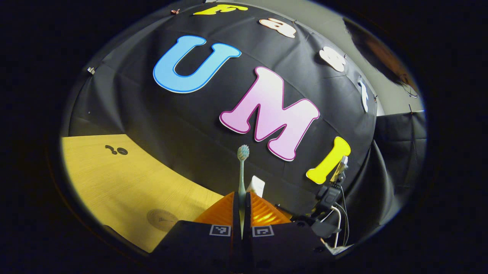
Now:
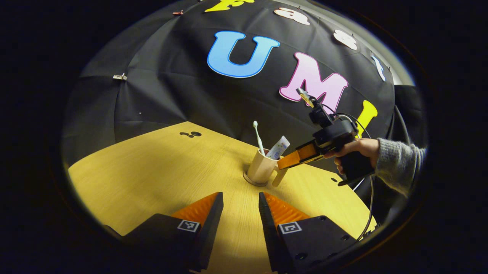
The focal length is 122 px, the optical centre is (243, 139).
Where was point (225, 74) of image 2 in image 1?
[163, 85]
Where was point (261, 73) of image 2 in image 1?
[204, 90]
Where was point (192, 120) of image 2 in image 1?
[129, 134]
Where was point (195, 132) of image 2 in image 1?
[123, 149]
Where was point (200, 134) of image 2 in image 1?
[126, 153]
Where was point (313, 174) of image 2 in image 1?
hidden
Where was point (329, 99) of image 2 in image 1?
[290, 134]
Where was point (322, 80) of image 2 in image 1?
[285, 107]
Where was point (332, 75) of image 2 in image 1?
[300, 102]
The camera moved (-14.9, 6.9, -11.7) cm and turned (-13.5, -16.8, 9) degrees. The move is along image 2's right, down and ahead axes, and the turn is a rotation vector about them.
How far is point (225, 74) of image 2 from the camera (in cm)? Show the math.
Match in image 1: (163, 85)
Lens distortion: too large to triangulate
Depth by eye ≈ 48.5 cm
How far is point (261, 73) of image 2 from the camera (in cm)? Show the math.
Match in image 1: (204, 90)
Lens distortion: too large to triangulate
Depth by eye ≈ 47.8 cm
